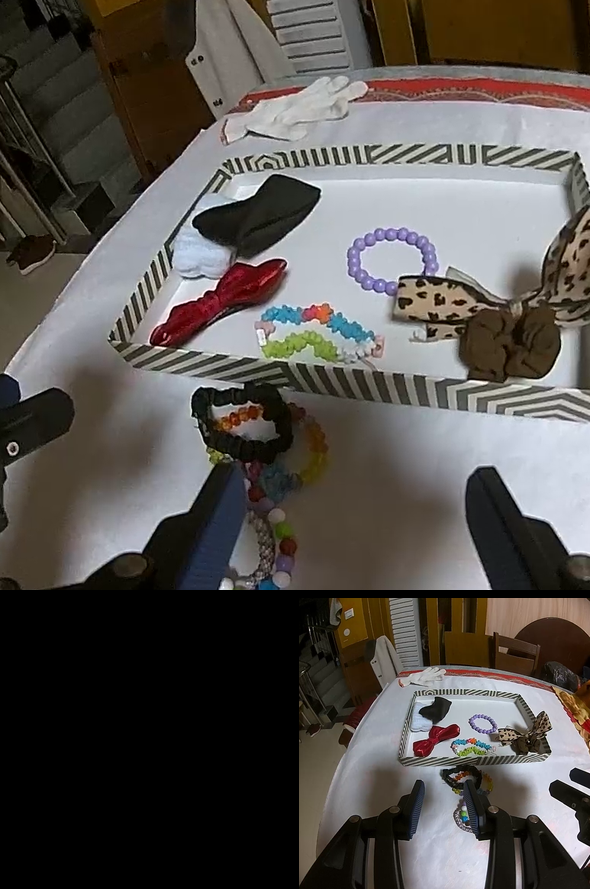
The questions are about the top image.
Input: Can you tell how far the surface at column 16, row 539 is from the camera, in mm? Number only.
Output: 278
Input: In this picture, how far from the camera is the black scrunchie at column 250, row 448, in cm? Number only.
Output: 26.2
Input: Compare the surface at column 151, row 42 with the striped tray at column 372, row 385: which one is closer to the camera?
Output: striped tray at column 372, row 385
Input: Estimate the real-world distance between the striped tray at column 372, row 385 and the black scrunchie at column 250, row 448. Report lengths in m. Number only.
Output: 0.080
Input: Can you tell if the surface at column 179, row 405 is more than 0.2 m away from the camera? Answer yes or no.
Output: Yes.
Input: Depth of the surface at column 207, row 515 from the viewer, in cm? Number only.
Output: 9.1
